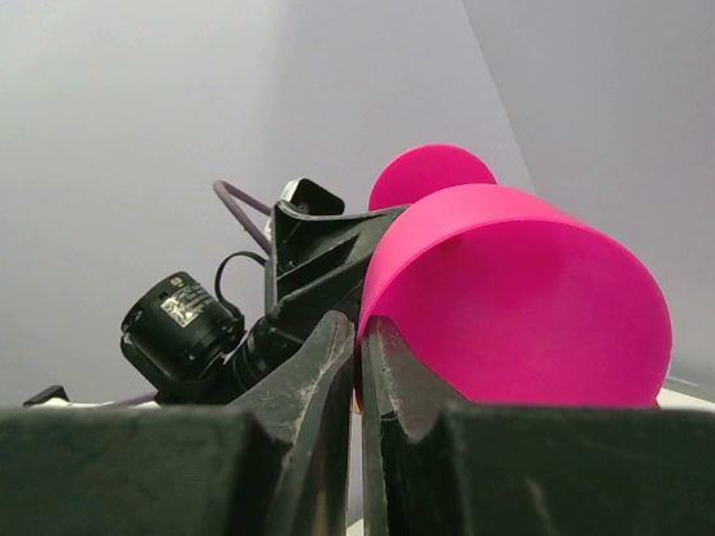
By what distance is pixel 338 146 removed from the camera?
2.656ft

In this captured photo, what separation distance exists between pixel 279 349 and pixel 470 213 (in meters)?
0.173

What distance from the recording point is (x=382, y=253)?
0.486ft

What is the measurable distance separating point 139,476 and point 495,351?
0.153 m

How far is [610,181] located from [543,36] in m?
0.245

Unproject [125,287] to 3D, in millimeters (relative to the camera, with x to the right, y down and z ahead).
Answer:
(-327, 27, 721)

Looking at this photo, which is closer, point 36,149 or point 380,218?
point 380,218

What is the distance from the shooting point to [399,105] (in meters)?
0.839

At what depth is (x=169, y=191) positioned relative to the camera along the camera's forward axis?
73.1 cm

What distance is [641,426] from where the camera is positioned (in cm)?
3.3

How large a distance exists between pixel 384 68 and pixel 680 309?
60.5cm

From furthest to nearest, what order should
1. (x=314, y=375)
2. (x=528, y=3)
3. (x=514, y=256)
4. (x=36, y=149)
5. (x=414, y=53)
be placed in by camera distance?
(x=414, y=53)
(x=528, y=3)
(x=36, y=149)
(x=514, y=256)
(x=314, y=375)

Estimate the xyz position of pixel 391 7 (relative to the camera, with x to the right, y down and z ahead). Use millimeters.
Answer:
(55, -426, 822)

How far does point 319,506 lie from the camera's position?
0.055 m

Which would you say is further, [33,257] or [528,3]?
[528,3]

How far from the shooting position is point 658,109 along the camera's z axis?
656 millimetres

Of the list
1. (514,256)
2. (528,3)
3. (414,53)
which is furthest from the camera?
(414,53)

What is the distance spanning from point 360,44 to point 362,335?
2.559ft

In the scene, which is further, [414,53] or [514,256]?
[414,53]

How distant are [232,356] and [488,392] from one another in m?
0.188

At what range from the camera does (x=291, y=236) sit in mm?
280

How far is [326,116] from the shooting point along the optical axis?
799 millimetres

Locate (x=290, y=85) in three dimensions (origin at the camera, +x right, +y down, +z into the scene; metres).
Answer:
(-0.103, -0.280, 0.777)
